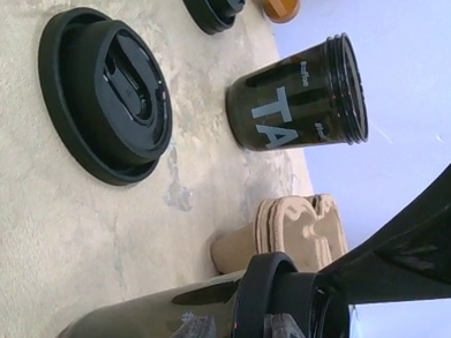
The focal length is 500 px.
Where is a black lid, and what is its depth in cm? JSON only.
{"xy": [104, 85], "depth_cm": 22.8}
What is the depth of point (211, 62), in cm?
40.2
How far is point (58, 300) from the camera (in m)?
0.208
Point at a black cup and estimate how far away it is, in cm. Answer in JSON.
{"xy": [293, 103], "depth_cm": 38.8}
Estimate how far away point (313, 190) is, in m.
0.712
